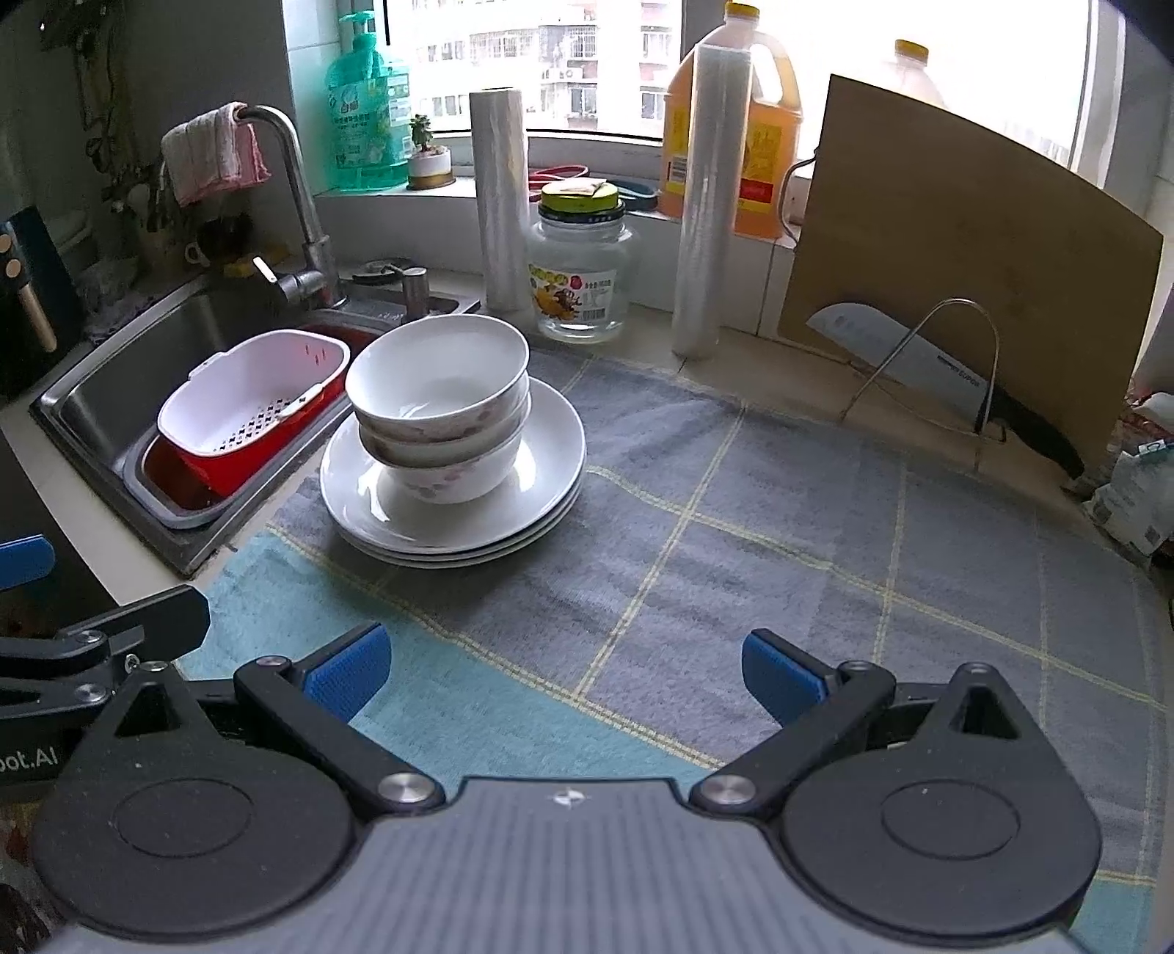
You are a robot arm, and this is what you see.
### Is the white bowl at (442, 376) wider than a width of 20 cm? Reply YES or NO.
NO

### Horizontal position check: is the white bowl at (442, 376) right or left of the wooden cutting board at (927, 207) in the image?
left

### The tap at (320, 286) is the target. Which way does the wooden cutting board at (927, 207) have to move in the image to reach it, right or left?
left

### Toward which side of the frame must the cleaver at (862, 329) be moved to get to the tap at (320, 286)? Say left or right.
left

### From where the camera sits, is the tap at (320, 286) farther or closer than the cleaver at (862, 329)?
farther

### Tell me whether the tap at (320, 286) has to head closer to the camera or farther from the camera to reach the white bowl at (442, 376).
closer

